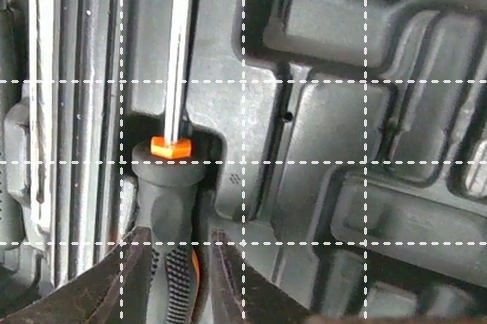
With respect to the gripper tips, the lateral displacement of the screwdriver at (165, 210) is 5 mm left.
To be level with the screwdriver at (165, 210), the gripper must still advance 9 mm.
